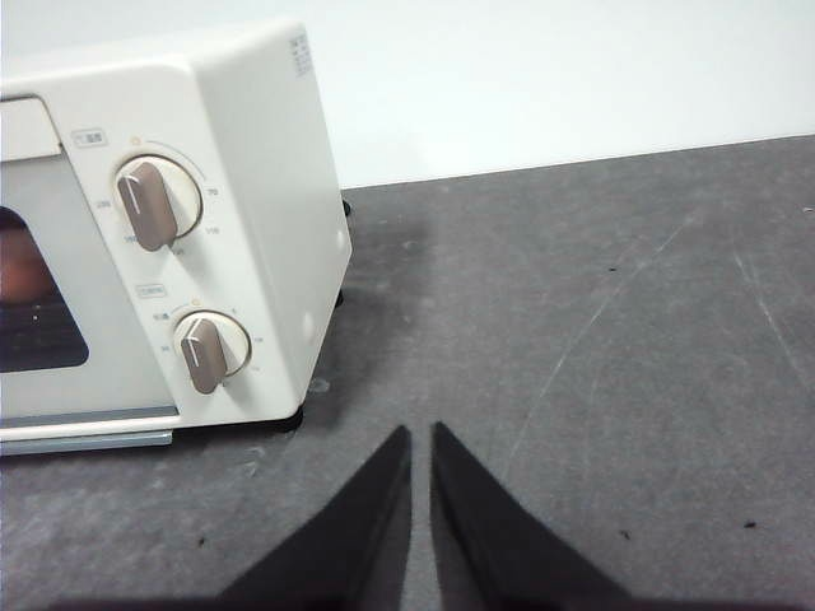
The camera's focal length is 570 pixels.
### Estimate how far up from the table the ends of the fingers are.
Roughly 13.5 centimeters.

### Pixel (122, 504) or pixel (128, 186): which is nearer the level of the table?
Pixel (122, 504).

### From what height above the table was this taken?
Roughly 22.1 centimeters.

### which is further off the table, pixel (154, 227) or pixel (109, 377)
Pixel (154, 227).

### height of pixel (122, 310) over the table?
Roughly 9.9 centimeters.

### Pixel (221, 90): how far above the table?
Roughly 19.0 centimeters.

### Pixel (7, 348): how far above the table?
Roughly 8.1 centimeters.

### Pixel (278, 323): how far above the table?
Roughly 8.3 centimeters.

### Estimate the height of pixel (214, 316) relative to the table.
Roughly 9.4 centimeters.

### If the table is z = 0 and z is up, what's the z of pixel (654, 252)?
Roughly 0.0 centimeters.

